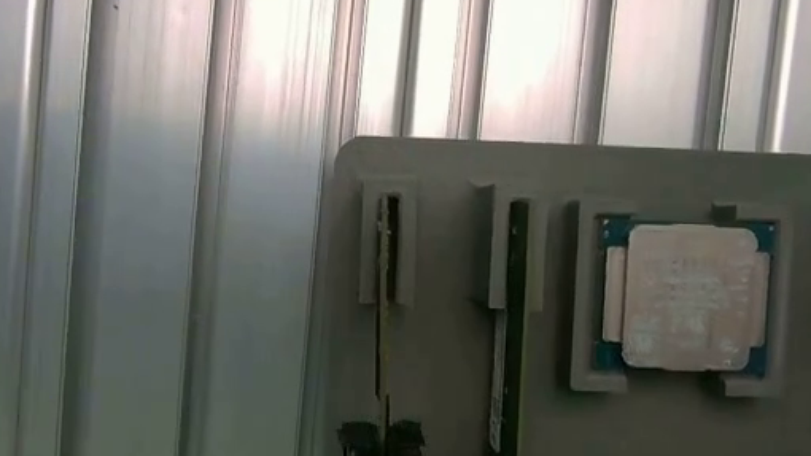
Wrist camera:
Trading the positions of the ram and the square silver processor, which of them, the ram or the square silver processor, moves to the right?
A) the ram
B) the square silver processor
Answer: A
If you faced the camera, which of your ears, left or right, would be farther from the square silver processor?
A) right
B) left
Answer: A
